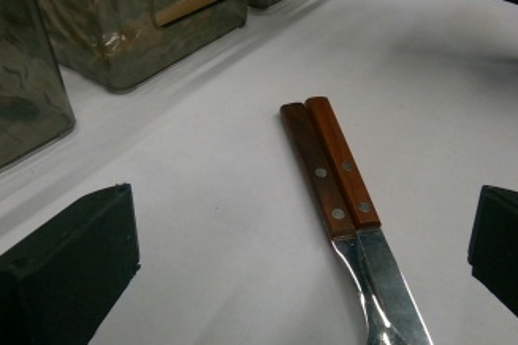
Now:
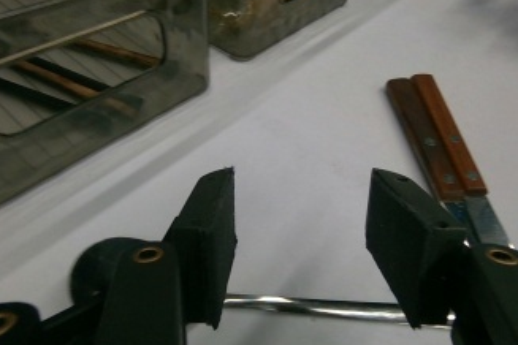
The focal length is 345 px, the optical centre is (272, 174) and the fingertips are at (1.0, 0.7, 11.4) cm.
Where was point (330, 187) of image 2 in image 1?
[209, 236]
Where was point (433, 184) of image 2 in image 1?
[324, 221]
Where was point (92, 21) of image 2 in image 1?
out of view
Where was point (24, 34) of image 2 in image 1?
out of view
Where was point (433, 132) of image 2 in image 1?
[325, 161]
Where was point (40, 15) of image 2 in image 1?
out of view
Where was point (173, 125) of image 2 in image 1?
[22, 178]
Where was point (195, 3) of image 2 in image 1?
[22, 35]
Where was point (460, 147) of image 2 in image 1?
[352, 176]
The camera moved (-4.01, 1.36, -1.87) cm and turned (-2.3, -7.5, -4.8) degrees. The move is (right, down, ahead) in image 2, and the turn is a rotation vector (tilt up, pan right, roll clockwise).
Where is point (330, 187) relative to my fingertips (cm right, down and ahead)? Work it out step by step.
Match in image 1: (209, 236)
Lens distortion: small
With the camera's turn undone = (209, 236) rotated by (2.3, 7.5, 4.8) degrees = (251, 217)
Parallax in x = 251 − 330 = -79 px
Pixels from centre = 251 − 272 = -21 px
Depth = (focal length × move right − pixels from centre × move ahead) / parallax = (345 × (-4.01) − (-21) × (-1.87)) / (-79) = (-1383.45 − 39.27) / (-79) = -1422.72 / (-79) = 18.0 cm
Right of the camera = (x − centre x) × depth / focal length = (330 − 272) × 18.0 / 345 = 3.0 cm
Down from the camera = (y − centre y) × depth / focal length = (187 − 174) × 18.0 / 345 = 0.7 cm
Offset = (right, down, depth) − fingertips = (3.0, 0.7, 18.0) − (1.0, 0.7, 11.4) = (2.0, 0.0, 6.6) cm
Between the fingers? no
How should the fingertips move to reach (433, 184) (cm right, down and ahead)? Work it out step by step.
Match in image 1: (324, 221)
Lens distortion: small
With the camera's turn undone = (324, 221) rotated by (2.3, 7.5, 4.8) degrees = (367, 214)
Parallax in x = 367 − 433 = -66 px
Pixels from centre = 367 − 272 = 95 px
Depth = (focal length × move right − pixels from centre × move ahead) / parallax = (345 × (-4.01) − 95 × (-1.87)) / (-66) = (-1383.45 − (-177.65)) / (-66) = -1205.8 / (-66) = 18.3 cm
Right of the camera = (x − centre x) × depth / focal length = (433 − 272) × 18.3 / 345 = 8.5 cm
Down from the camera = (y − centre y) × depth / focal length = (184 − 174) × 18.3 / 345 = 0.5 cm
Offset = (right, down, depth) − fingertips = (8.5, 0.5, 18.3) − (1.0, 0.7, 11.4) = (7.5, -0.2, 6.9) cm
Between the fingers? no
